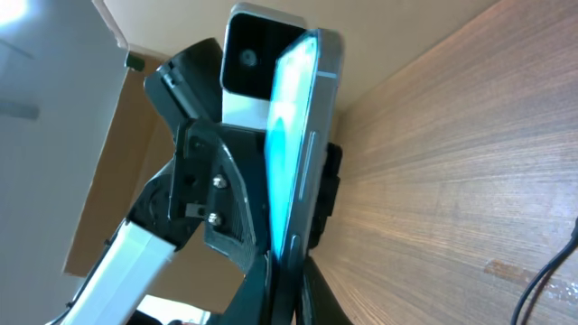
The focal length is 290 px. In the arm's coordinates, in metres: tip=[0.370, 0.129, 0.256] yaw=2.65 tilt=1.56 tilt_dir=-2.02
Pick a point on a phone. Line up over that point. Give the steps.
Phone: at (298, 135)
Spot straight below the gripper: right of the picture
Error right in the picture: about 0.044 m, ignoring height (the point only appears left of the landing spot because of the viewpoint)
Error up in the picture: about 0.003 m
Picture right, in the arm's axes = (cos(yaw), sin(yaw)) = (cos(2.65), sin(2.65)) = (-0.882, 0.472)
Picture up, in the arm's axes = (-sin(yaw), cos(yaw)) = (-0.472, -0.882)
Move = error right * picture right + error up * picture up = 0.044 * (-0.882, 0.472) + 0.003 * (-0.472, -0.882) = (-0.040, 0.018) m
Goal = tip + move = (0.370, 0.129) + (-0.040, 0.018) = (0.330, 0.147) m
Distance to move = sqrt((-0.040)^2 + 0.018^2) = 0.044 m
Lined up before moving (within 0.02 m)? 0.044 >= 0.02, so no
